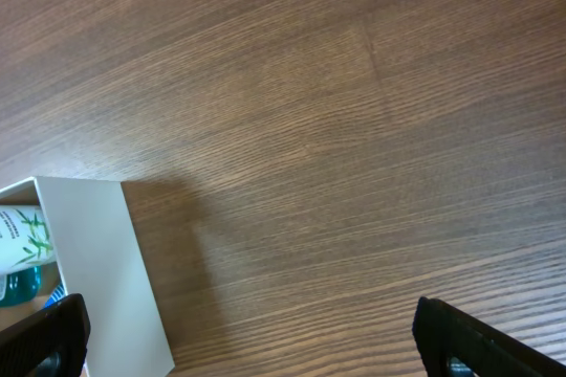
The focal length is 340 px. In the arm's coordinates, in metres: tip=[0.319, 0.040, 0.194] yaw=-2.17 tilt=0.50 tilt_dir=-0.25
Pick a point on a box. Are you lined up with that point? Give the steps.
Box: pixel (99, 257)
Going straight down, the gripper lands at: (304, 236)
Offset right in the image ≈ -0.158 m
Offset up in the image ≈ -0.015 m
Image right, in the arm's axes = (cos(yaw), sin(yaw)) = (cos(-2.17), sin(-2.17)) = (-0.564, -0.826)
Image up, in the arm's axes = (-sin(yaw), cos(yaw)) = (0.826, -0.564)
Move = offset right * image right + offset up * image up = -0.158 * (-0.564, -0.826) + (-0.015) * (0.826, -0.564) = (0.077, 0.139) m
New position = tip + move = (0.319, 0.040) + (0.077, 0.139) = (0.396, 0.179) m
Distance to move = sqrt(0.077^2 + 0.139^2) = 0.159 m
Lined up (within 0.02 m)? 0.159 >= 0.02, so no
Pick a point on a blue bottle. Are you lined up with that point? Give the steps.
Blue bottle: pixel (5, 291)
Going straight down, the gripper lands at: (304, 236)
Offset right in the image ≈ -0.270 m
Offset up in the image ≈ -0.055 m
Image right, in the arm's axes = (cos(yaw), sin(yaw)) = (cos(-2.17), sin(-2.17)) = (-0.564, -0.826)
Image up, in the arm's axes = (-sin(yaw), cos(yaw)) = (0.826, -0.564)
Move = offset right * image right + offset up * image up = -0.270 * (-0.564, -0.826) + (-0.055) * (0.826, -0.564) = (0.107, 0.254) m
New position = tip + move = (0.319, 0.040) + (0.107, 0.254) = (0.426, 0.294) m
Distance to move = sqrt(0.107^2 + 0.254^2) = 0.276 m
Lined up (within 0.02 m)? 0.276 >= 0.02, so no
